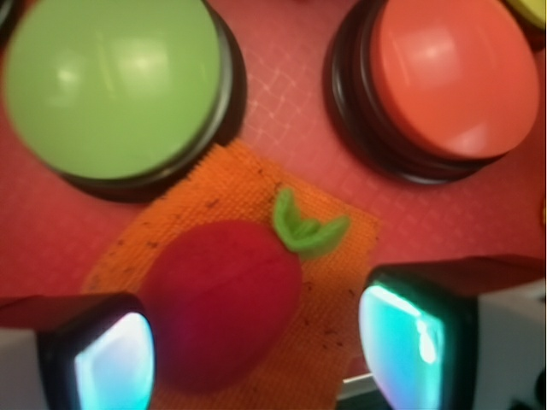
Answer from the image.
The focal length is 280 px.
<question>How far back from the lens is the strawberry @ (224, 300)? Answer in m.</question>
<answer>0.07 metres</answer>
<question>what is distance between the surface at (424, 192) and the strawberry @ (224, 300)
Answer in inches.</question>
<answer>4 inches</answer>
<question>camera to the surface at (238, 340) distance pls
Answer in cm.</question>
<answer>7 centimetres</answer>
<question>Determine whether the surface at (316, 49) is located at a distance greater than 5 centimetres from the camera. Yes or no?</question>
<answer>yes</answer>
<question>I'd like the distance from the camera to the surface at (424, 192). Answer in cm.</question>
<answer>12 centimetres</answer>
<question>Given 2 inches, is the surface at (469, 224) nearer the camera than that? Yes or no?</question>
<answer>no</answer>
